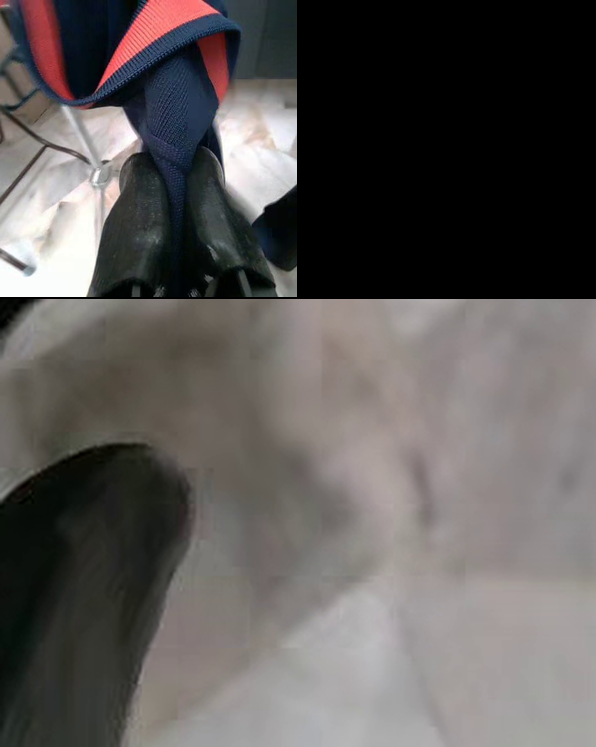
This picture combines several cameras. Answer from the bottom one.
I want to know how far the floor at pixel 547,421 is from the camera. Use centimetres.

approx. 73.1 cm

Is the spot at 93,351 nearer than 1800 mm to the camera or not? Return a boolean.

true

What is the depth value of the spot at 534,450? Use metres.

approx. 0.721 m

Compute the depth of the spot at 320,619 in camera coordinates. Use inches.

approx. 26.0 in

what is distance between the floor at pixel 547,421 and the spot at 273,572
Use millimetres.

approx. 258 mm

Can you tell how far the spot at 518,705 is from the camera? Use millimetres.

approx. 652 mm

